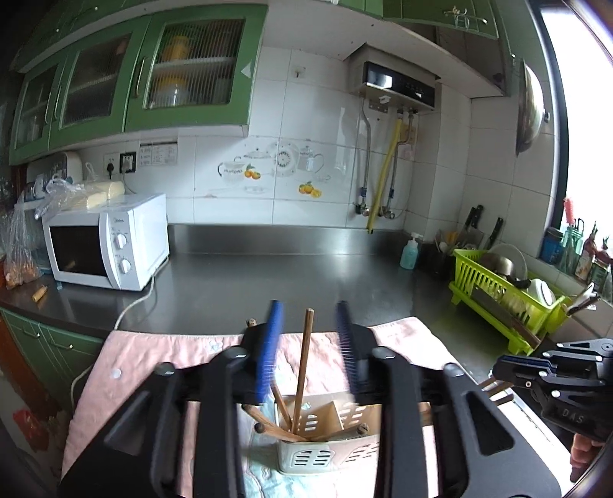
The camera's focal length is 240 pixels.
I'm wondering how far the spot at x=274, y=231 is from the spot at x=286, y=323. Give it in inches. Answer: 19.3 in.
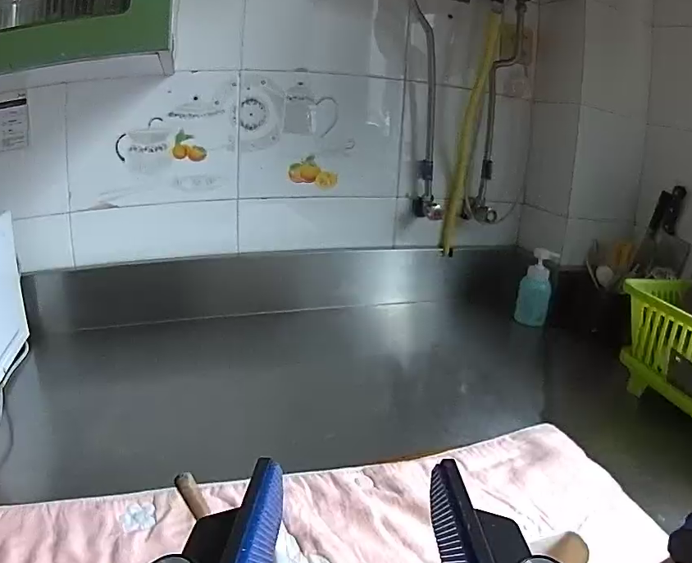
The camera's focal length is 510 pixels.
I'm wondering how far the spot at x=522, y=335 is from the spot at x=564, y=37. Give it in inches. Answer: 26.0 in.
